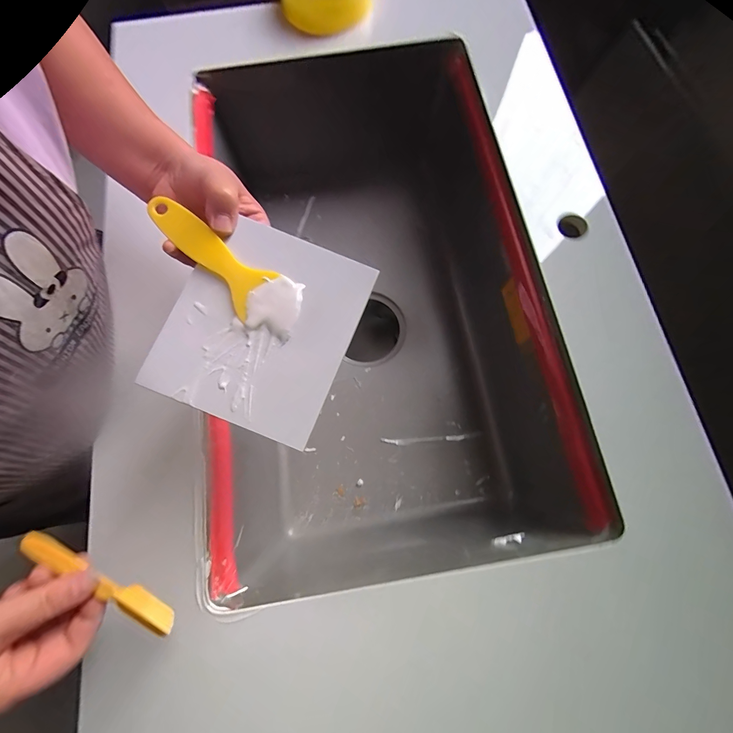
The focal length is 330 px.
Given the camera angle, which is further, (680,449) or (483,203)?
(483,203)

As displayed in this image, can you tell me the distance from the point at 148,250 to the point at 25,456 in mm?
237

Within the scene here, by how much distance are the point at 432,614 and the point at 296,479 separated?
0.265m

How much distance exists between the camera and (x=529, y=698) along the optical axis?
0.374m

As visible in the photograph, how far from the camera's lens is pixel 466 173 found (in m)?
0.506

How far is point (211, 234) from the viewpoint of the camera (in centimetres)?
25.5

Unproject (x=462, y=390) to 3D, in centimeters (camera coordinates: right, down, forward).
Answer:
(16.2, 4.0, 55.7)

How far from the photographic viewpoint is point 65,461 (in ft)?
1.039

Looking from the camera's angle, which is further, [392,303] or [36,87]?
[392,303]

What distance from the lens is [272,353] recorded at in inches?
9.91

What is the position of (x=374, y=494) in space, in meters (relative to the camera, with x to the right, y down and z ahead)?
(0.012, 0.196, 0.509)

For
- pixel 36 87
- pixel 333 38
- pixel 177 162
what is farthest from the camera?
pixel 333 38

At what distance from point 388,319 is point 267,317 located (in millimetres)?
1010

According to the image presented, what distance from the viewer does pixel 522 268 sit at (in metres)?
0.401

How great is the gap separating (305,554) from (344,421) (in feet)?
0.647

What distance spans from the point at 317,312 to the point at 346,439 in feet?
1.049

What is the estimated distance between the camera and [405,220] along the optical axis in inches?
27.58

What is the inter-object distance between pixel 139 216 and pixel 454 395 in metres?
0.494

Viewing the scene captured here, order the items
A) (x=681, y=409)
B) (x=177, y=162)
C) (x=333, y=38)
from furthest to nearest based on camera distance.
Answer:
1. (x=333, y=38)
2. (x=681, y=409)
3. (x=177, y=162)

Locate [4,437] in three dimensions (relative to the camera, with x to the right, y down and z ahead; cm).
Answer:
(-25.3, 5.0, 23.2)

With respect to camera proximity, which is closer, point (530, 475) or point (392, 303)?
point (530, 475)

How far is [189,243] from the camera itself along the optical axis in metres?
0.253

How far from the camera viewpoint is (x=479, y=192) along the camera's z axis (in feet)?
1.576
